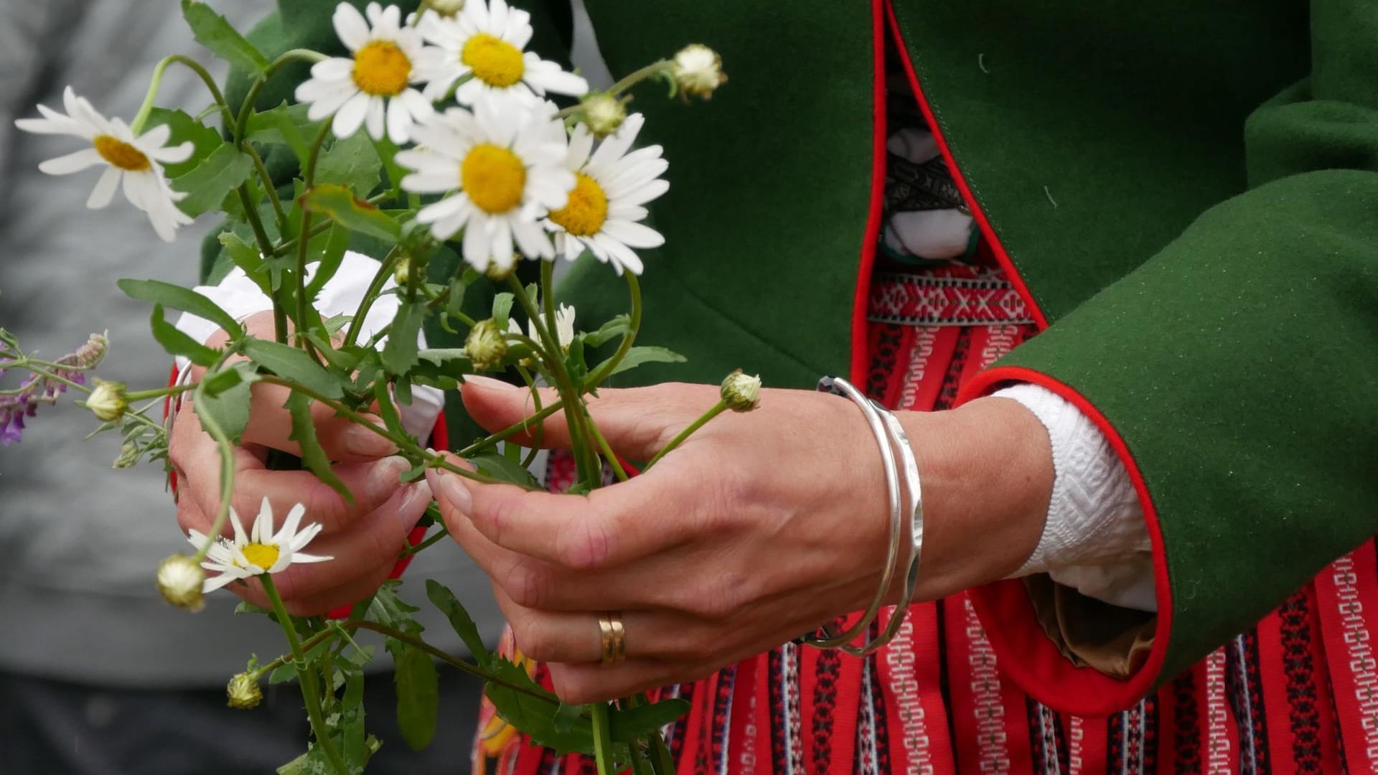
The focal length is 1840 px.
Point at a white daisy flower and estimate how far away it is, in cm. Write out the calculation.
Location: (118, 160)
Endpoints: (39, 106), (190, 218)
Span in the image = sqrt((190 - 39)^2 + (218 - 106)^2) = 188 px
Real span: about 4.2 cm
Distance = focal length * real span / span in the image = 1840 * 4.2 / 188 = 41.1 cm
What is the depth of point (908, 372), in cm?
73.2
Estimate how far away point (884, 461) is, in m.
0.54
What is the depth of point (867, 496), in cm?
53.3
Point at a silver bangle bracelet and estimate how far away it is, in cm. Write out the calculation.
Location: (896, 516)
Endpoints: (849, 651), (874, 403)
Span in the image = sqrt((874 - 849)^2 + (651 - 403)^2) = 249 px
Real span: about 7.4 cm
Distance = focal length * real span / span in the image = 1840 * 7.4 / 249 = 54.7 cm
